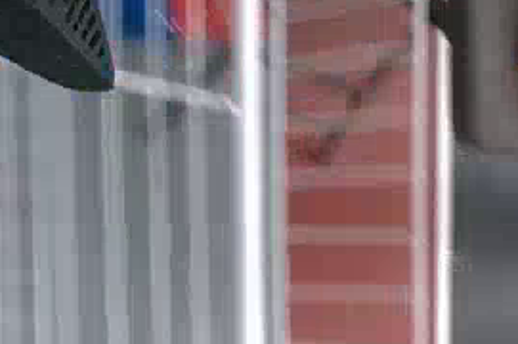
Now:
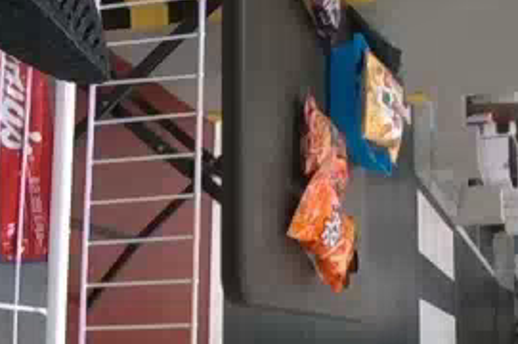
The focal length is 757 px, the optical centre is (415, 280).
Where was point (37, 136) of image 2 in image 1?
out of view
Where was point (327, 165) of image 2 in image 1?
out of view
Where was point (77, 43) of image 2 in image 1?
on the gripper
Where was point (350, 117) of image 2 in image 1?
out of view
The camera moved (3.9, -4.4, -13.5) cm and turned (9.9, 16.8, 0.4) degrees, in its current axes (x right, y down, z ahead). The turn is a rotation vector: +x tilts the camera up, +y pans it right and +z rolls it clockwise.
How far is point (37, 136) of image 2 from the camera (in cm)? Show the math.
Same point in image 1: out of view, so can't triangulate
Estimated depth ≈ 48.3 cm
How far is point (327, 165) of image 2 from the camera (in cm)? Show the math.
Same point in image 1: out of view, so can't triangulate
Estimated depth ≈ 144.5 cm
